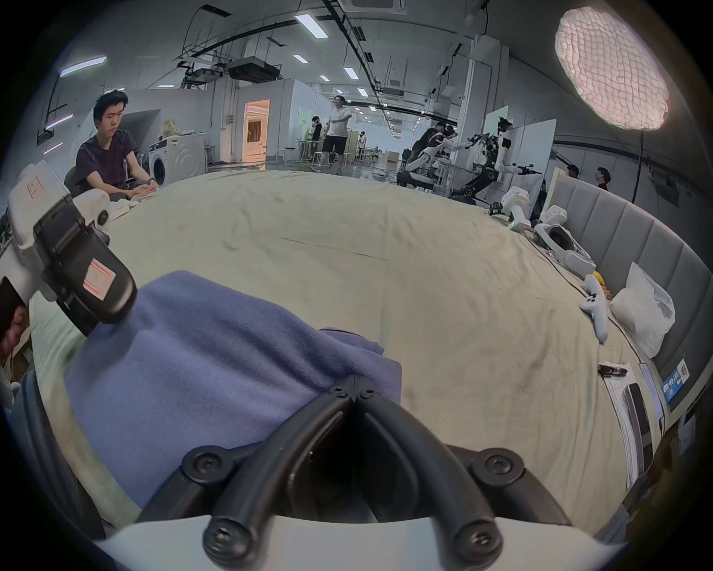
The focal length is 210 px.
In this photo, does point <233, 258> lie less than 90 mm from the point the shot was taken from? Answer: no
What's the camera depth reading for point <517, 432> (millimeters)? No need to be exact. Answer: 102
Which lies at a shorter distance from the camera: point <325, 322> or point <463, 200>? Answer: point <325, 322>
